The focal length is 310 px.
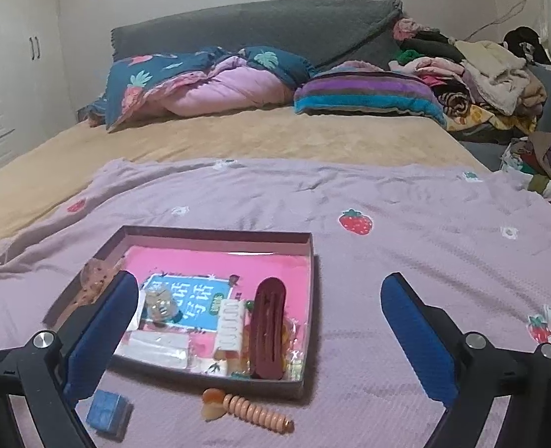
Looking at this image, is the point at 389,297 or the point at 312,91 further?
the point at 312,91

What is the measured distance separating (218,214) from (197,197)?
84 millimetres

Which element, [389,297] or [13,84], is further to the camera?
[13,84]

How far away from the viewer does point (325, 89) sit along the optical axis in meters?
1.12

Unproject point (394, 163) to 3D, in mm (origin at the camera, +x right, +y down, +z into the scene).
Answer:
(296, -145, 705)

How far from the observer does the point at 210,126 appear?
3.610ft

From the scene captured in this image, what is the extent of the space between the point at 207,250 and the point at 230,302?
0.500ft

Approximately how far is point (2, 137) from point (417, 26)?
3.12 meters

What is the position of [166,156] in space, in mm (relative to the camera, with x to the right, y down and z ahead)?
(-320, -197, 845)

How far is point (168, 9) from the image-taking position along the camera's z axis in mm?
1826

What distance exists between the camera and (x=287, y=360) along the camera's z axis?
0.930 ft

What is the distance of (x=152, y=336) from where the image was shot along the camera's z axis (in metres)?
0.29

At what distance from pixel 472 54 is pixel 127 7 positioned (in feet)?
8.43

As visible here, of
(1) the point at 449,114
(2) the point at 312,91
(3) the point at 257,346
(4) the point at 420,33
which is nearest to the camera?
(3) the point at 257,346

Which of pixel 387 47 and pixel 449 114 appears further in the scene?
pixel 387 47

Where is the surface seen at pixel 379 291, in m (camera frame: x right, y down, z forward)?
(0.127, 0.085, 0.356)

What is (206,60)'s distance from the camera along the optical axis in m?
1.23

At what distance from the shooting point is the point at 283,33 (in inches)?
68.39

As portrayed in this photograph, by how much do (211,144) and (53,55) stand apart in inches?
95.62

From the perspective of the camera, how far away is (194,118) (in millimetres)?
1277

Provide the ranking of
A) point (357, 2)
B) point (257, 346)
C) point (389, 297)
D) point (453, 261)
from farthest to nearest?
point (357, 2)
point (453, 261)
point (257, 346)
point (389, 297)

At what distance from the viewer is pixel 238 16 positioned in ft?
5.67

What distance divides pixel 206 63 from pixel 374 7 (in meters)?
1.27
